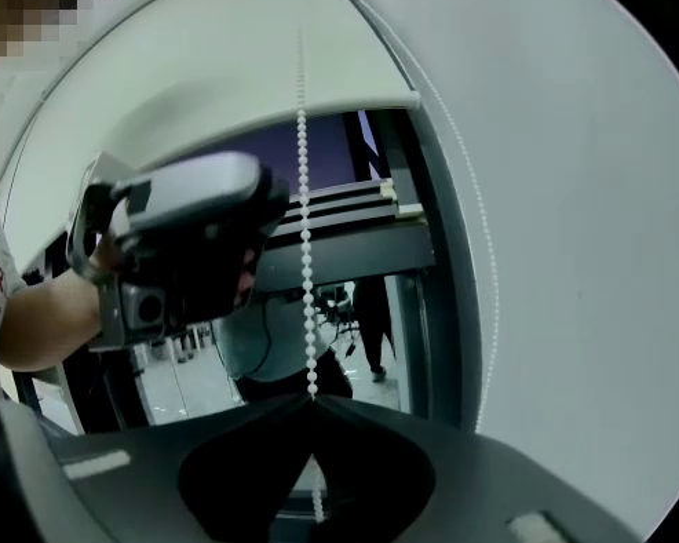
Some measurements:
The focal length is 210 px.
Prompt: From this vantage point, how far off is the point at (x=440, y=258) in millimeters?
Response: about 272 mm

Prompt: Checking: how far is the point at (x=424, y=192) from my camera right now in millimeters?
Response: about 275 mm

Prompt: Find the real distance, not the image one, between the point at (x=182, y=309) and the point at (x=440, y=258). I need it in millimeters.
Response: about 295 mm

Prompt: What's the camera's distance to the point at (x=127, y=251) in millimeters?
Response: about 93 mm

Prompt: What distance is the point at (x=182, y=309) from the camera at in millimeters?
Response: about 131 mm

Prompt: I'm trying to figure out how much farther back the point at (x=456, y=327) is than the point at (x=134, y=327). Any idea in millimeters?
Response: about 156 mm

